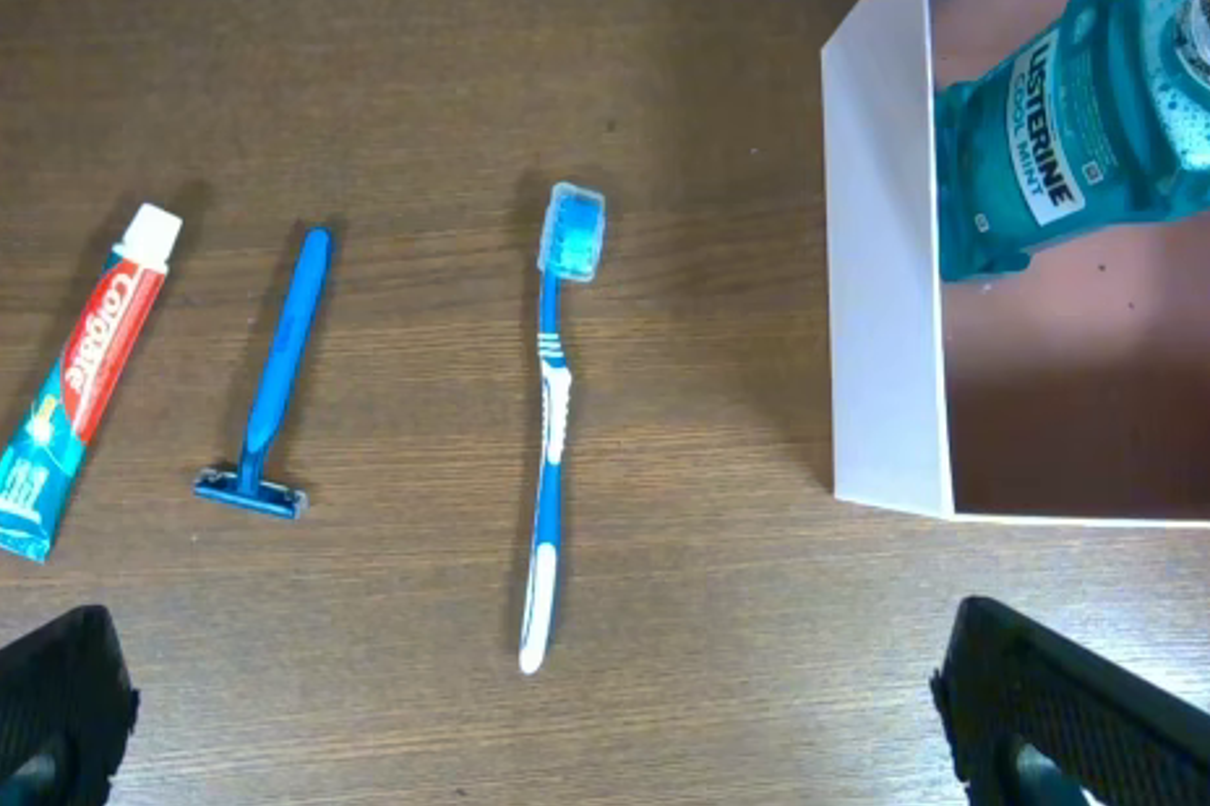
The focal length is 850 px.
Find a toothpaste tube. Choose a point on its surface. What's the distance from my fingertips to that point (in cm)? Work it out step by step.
Where the fingertips would meet: pixel (533, 649), depth ≈ 9.5 cm
Toothpaste tube: pixel (14, 512), depth ≈ 31.9 cm
Ahead = object depth - fingertip depth = 31.9 - 9.5 = 22.4 cm
Right of the fingertips ≈ -19.9 cm
Down from the fingertips ≈ 2.8 cm
Straight-line distance = sqrt(ahead^2 + right^2 + down^2) = sqrt(22.4^2 + (-19.9)^2 + 2.8^2) = 30.1 cm
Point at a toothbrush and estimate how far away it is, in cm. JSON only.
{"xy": [572, 238], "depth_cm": 33.3}
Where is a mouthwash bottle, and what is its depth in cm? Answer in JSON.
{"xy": [1104, 134], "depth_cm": 23.3}
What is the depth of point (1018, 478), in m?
0.338
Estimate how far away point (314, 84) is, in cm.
35.5
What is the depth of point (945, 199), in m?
0.312
